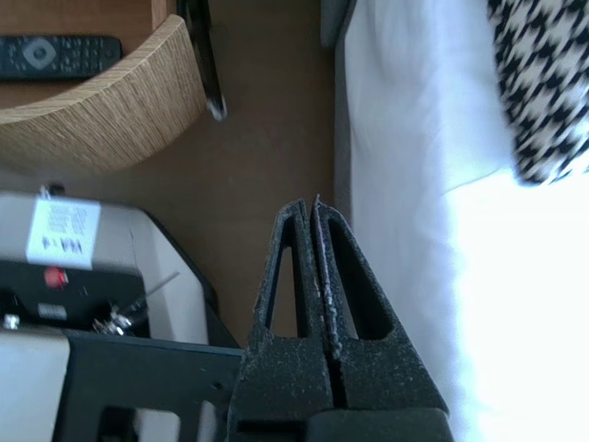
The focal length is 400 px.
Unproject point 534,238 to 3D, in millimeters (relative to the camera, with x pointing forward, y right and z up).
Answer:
(341, 199, -15)

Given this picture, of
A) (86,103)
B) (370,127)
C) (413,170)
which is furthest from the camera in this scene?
(370,127)

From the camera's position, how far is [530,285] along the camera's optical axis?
0.340 m

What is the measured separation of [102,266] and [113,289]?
0.142 ft

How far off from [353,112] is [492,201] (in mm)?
318

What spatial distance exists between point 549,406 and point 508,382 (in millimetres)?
38

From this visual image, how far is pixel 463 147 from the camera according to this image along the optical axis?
33.2 cm

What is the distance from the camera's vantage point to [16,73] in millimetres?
382

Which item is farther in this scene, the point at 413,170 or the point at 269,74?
the point at 269,74

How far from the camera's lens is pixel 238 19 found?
0.954 meters

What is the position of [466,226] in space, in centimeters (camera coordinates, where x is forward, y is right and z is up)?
(33.9, 14.3, -0.5)

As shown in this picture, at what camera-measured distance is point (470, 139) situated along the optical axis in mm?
330

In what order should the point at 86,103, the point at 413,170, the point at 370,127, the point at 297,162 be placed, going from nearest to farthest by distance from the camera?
1. the point at 86,103
2. the point at 413,170
3. the point at 370,127
4. the point at 297,162

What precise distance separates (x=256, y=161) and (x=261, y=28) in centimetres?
33.4

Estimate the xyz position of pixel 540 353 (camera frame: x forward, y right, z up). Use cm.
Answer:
(33.6, 20.1, -11.0)

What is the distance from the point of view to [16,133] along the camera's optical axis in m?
0.291

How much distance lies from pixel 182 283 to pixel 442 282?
440 mm

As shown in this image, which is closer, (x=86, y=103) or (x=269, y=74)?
(x=86, y=103)

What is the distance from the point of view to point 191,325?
0.636 metres

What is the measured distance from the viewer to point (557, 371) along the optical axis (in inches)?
13.20

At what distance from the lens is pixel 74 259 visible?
64.1cm

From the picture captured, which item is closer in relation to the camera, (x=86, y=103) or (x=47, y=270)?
(x=86, y=103)

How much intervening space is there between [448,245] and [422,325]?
0.082 meters
